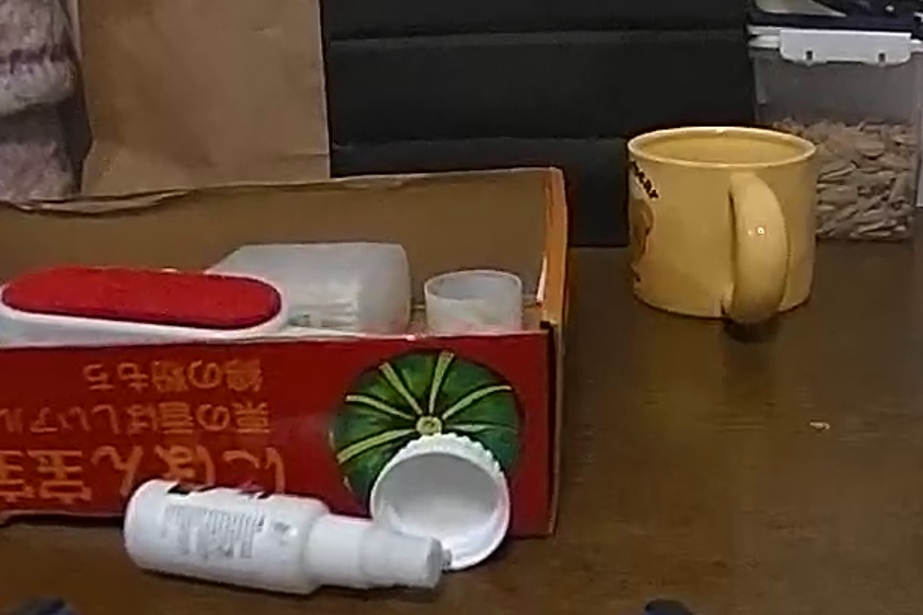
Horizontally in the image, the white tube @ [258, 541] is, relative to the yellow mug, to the left.
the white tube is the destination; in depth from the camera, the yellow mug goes closer
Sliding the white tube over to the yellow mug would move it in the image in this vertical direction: up.
